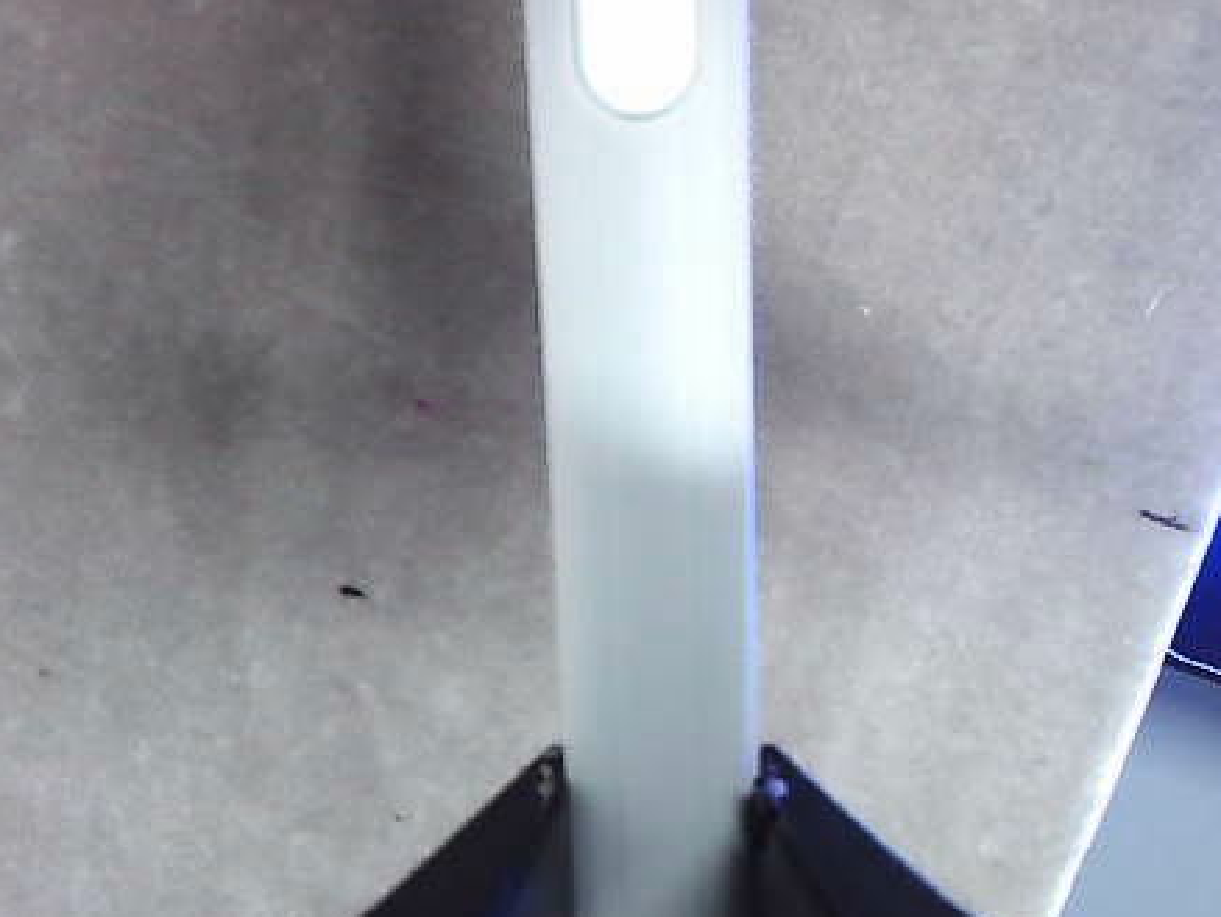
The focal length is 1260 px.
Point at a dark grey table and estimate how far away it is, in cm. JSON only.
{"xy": [85, 422], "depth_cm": 27.0}
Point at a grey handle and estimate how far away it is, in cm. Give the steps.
Position in the image: (648, 422)
Endpoints: (553, 533), (757, 530)
Span in pixels = √((757 − 553)² + (533 − 530)²) = 204 px
Physical span ≈ 1.8 cm
Depth = focal length × physical span / span in pixels = 1260 × 1.8 / 204 = 11.1 cm
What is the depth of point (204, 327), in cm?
25.9
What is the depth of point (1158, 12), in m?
0.21
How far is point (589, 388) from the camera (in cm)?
10.8
